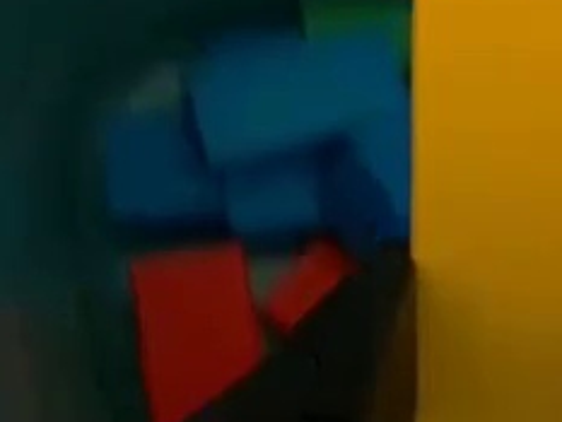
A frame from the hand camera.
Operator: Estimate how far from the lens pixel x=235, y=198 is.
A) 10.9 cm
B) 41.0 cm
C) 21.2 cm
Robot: C
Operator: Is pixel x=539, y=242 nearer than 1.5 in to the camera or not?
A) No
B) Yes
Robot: A
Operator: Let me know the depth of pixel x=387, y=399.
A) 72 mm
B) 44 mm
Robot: A
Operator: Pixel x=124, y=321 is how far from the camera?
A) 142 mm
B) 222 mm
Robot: B
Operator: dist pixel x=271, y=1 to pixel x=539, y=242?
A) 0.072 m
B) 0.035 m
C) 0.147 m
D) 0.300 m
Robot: C
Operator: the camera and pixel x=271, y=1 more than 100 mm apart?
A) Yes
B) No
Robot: A
